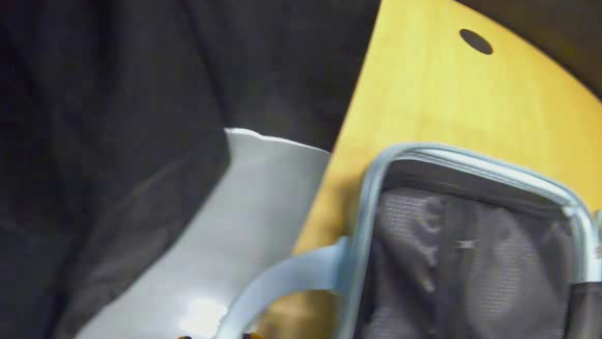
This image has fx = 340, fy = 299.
Which is nearest the camera out of pixel 154,3 and pixel 227,264? Pixel 154,3
does the camera sit more than 220 millimetres from pixel 56,218
Write 1 for yes and 0 for no. 1
Tell me how far it is between pixel 227,264 and pixel 56,218. (in mm) A rough figure will do. Write numbers in words. Five hundred nine millimetres
From pixel 278,240, how far is pixel 424,239, in mm? A rough figure will do. Write numbers in words. Seven hundred forty-six millimetres
dist pixel 154,3 to pixel 54,69, in mm? A rough figure will do. Write numbers in words. Two hundred twenty-nine millimetres
How far away from the viewer does pixel 278,240 sit, in mm? A rough figure will do. Write numbers in words. Nine hundred twenty-five millimetres
